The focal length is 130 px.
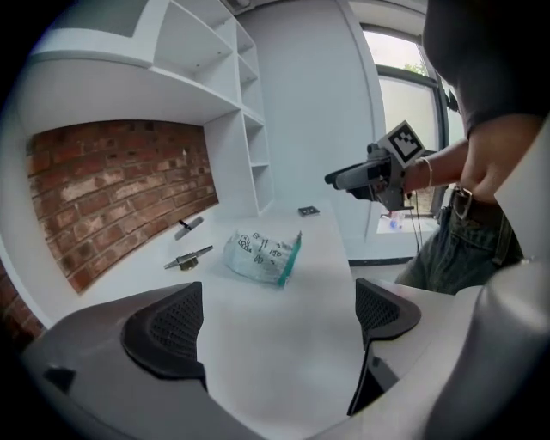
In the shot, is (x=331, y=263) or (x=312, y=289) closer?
(x=312, y=289)

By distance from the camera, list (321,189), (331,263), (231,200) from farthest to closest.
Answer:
(321,189) > (231,200) > (331,263)

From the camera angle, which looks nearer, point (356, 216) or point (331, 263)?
point (331, 263)

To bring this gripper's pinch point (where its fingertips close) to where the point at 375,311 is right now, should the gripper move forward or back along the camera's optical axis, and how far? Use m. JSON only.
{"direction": "back", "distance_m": 0.041}

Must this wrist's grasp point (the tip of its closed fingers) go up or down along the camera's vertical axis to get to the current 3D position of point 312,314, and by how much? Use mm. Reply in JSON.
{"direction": "down", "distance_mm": 113}

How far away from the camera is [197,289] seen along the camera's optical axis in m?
0.09

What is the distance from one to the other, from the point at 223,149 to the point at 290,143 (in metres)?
0.47

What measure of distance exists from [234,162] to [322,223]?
0.47 metres

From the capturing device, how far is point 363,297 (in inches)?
3.52

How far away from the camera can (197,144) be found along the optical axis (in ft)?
1.96

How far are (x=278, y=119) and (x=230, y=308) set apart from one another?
3.294ft

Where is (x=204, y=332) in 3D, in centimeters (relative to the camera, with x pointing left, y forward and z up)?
(13.1, 17.0, -20.1)

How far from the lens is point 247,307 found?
22.0 centimetres

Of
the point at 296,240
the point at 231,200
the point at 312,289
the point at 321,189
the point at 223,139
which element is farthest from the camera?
the point at 321,189

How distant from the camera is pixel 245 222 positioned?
596 mm

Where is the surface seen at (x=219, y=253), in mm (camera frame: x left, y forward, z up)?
(188, 387, -111)

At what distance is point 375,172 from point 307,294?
0.26 metres

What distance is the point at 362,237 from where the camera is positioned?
40.25 inches

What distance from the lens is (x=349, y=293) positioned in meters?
0.22

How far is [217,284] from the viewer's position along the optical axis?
0.905 feet

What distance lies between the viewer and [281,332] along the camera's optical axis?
0.17m

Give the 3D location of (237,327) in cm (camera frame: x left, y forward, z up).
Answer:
(7.1, 18.2, -18.9)

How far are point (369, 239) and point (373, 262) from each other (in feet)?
1.01

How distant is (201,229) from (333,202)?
0.88m

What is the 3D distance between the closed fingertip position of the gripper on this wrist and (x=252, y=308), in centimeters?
16.8

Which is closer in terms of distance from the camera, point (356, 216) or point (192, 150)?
point (192, 150)

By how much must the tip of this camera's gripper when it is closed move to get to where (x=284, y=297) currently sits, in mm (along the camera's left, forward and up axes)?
(-4, 124, -102)
